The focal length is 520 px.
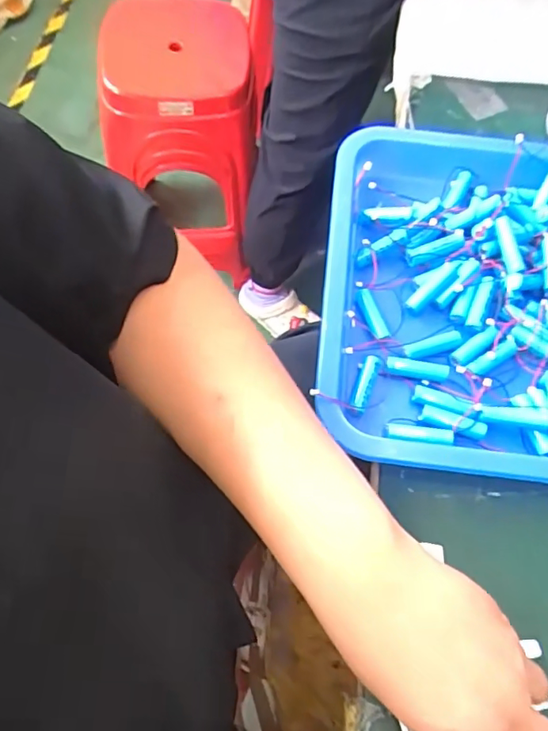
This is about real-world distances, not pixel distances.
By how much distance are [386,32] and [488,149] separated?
257 millimetres

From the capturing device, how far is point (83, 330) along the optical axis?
0.292m

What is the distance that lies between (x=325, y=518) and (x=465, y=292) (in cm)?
26.2

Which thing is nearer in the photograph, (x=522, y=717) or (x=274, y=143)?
(x=522, y=717)

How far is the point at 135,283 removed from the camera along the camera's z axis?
1.016 feet

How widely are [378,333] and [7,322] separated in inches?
11.63

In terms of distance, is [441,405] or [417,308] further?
[417,308]

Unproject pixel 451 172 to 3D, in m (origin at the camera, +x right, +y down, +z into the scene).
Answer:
(0.161, -0.175, 0.496)

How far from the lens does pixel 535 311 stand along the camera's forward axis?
1.462 feet

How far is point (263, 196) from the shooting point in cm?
97.2

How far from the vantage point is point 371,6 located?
0.621 metres

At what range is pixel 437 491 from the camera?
0.395 metres

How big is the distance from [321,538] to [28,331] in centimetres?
17.5

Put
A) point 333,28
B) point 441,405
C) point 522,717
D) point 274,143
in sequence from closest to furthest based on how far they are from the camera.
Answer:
point 522,717 → point 441,405 → point 333,28 → point 274,143

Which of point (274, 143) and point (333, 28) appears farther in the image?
point (274, 143)

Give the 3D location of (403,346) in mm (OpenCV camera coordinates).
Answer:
(103, -14, 425)

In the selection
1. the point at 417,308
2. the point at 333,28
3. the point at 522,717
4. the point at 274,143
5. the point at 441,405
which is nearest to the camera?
the point at 522,717

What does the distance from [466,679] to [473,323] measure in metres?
0.284

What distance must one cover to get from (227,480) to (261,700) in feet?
1.202

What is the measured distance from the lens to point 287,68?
2.475ft

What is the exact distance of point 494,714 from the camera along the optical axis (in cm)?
24.6

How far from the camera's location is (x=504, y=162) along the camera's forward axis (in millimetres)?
496

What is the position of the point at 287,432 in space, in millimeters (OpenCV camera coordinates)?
(7, 38, 287)
